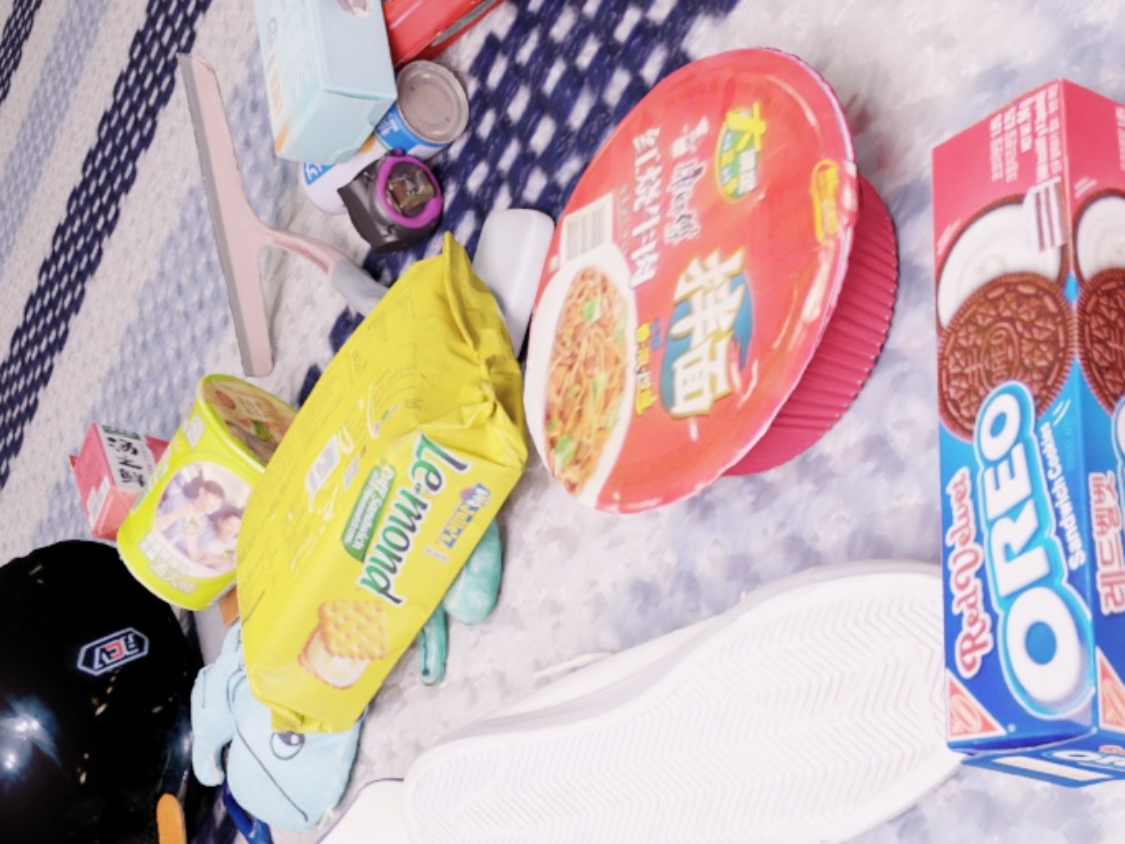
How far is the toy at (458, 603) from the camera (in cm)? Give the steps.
Opposite edges: (503, 547), (419, 677)
Real span ≈ 8.1 cm
Span in pixels = √((503 − 419)² + (677 − 547)²) = 155 px
Focal length ≈ 1510 px
Distance = focal length × real span / span in pixels = 1510 × 8.1 / 155 = 78.9 cm
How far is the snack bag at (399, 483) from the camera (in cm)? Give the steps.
Opposite edges: (498, 299), (250, 688)
Real span ≈ 24.3 cm
Span in pixels = √((498 − 250)² + (688 − 299)²) = 461 px
Distance = focal length × real span / span in pixels = 1510 × 24.3 / 461 = 79.6 cm
